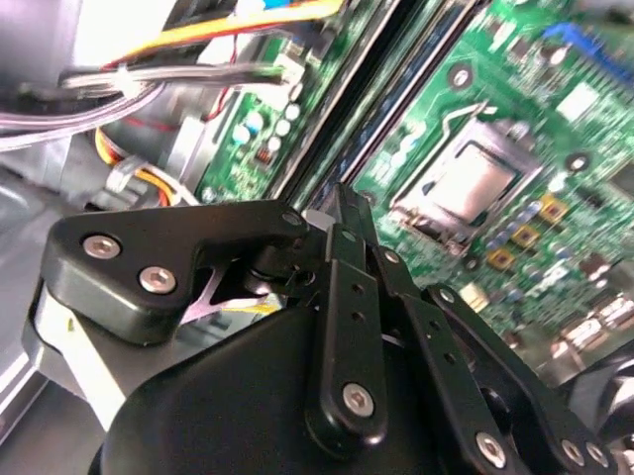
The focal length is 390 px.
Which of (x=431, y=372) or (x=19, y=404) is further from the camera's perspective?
(x=19, y=404)

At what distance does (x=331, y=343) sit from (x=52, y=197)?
14.2cm

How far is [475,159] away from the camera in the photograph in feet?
0.62

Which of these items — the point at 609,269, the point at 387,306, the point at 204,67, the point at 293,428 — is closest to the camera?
the point at 293,428

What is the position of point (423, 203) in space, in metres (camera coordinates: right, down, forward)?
(0.056, -0.016, 0.206)

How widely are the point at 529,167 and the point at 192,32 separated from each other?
0.16m

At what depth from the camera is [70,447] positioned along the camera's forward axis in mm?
192

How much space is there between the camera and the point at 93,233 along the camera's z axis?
7.7 centimetres

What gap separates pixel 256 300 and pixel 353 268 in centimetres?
3.0

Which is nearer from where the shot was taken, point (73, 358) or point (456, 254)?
point (73, 358)

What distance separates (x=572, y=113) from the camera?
179mm

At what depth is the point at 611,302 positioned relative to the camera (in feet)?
0.76

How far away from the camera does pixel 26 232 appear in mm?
148

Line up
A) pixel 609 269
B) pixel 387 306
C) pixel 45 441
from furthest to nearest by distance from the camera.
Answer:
pixel 609 269 > pixel 45 441 > pixel 387 306

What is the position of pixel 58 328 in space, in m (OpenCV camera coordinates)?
(-0.050, 0.018, 0.076)

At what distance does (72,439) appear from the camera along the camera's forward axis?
19.5cm

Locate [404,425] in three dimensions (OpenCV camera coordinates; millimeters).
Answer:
(17, 36, 74)

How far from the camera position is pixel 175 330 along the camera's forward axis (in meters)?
0.08

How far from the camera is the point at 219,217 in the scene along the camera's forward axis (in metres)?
0.10

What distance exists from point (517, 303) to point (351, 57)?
7.00 inches

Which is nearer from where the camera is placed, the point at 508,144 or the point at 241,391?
the point at 241,391

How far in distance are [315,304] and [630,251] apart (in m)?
0.21

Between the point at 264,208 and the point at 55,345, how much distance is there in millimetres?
62
